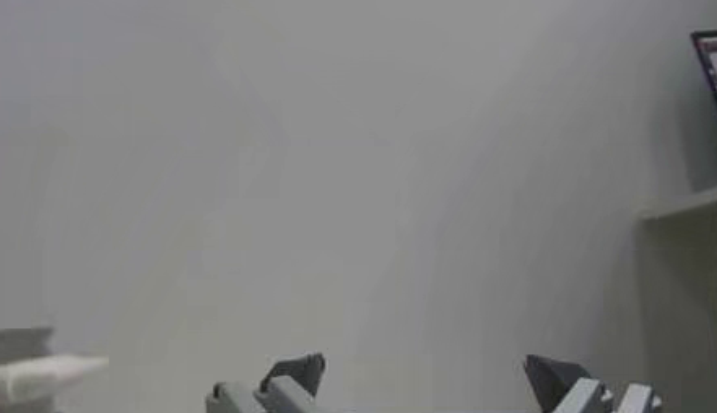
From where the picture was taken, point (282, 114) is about 30.3 in away.
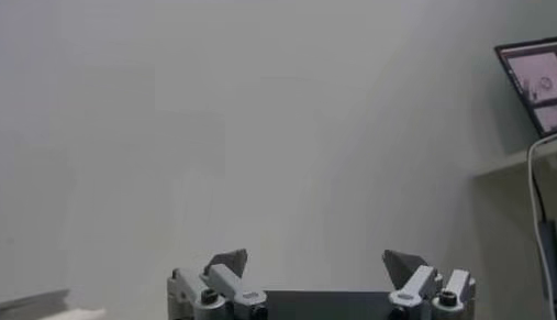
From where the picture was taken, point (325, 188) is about 29.7 in away.
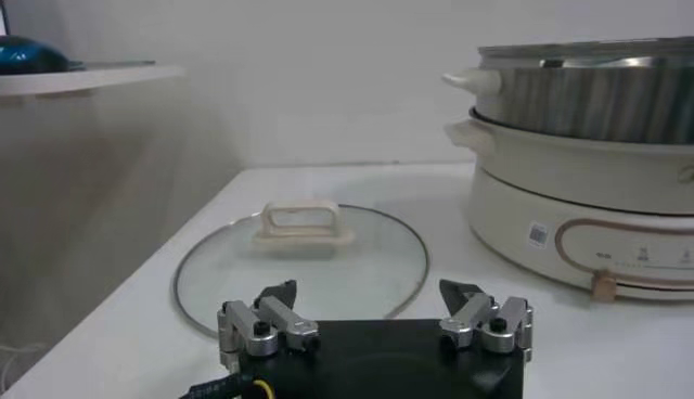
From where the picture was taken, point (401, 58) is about 26.2 in away.
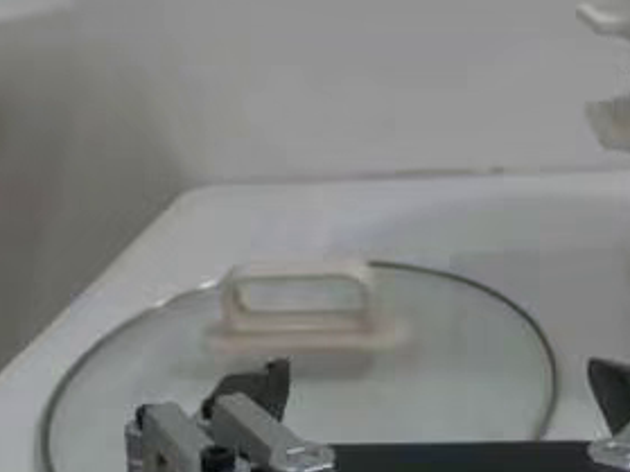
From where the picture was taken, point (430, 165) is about 29.4 in away.
